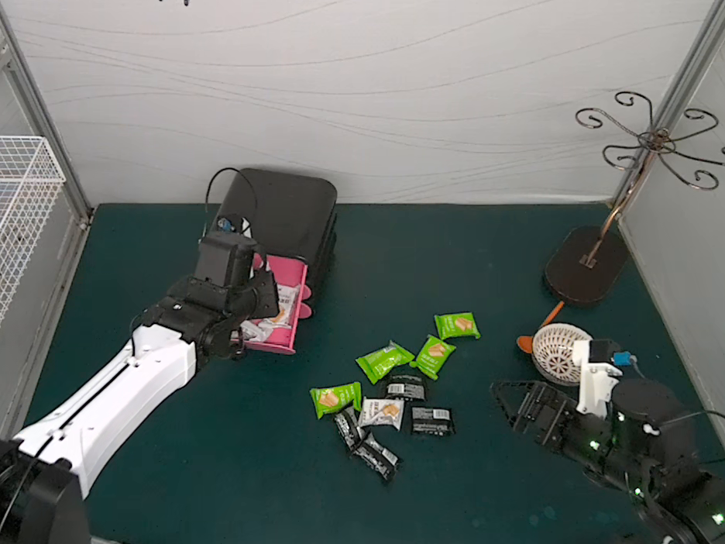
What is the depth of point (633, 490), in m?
0.579
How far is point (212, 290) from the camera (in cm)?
64.9
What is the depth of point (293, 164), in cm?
120.4
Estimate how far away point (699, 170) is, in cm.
82.0
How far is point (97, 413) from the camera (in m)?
0.485
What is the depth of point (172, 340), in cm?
57.1
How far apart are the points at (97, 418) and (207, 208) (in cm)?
26.6
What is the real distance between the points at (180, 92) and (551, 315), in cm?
81.0
